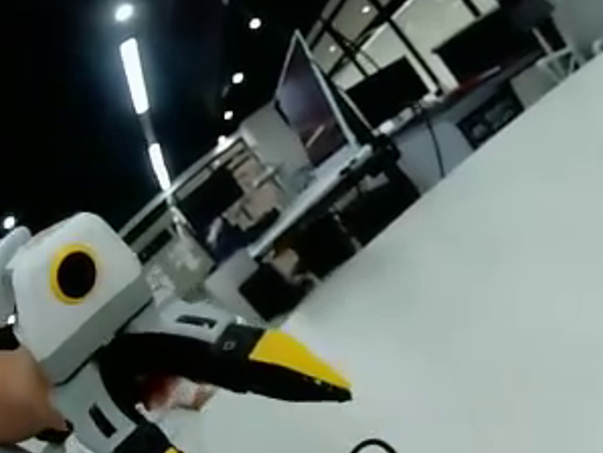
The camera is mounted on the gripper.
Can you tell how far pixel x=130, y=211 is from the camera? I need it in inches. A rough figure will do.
approx. 187 in
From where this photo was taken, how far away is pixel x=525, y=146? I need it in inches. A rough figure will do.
approx. 22 in
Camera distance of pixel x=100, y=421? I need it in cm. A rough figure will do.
approx. 17 cm
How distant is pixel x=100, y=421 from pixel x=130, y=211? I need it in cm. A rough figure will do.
approx. 497 cm
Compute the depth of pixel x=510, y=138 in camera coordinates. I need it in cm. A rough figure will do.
approx. 63 cm
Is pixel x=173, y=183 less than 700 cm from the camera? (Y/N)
Y
